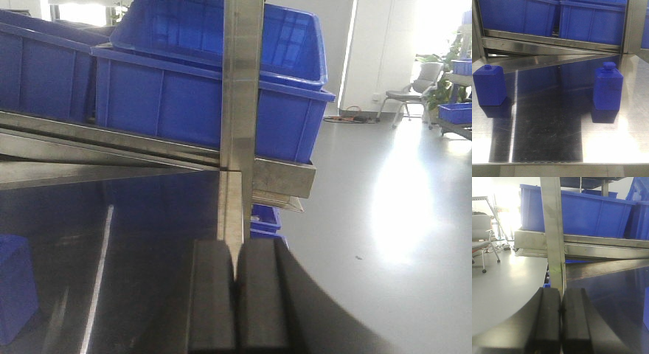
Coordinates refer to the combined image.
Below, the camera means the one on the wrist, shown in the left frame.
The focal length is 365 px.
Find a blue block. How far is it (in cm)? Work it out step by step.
Location: (15, 285)
Endpoints: (19, 236), (19, 332)
Apparent size = 332 − 236 = 96 px
Physical size ≈ 7.8 cm
Depth = focal length × physical size ÷ apparent size = 365 × 7.8 ÷ 96 = 29.7 cm
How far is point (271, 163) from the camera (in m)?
0.740
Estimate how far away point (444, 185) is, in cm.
290.2
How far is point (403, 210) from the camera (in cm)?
241.8
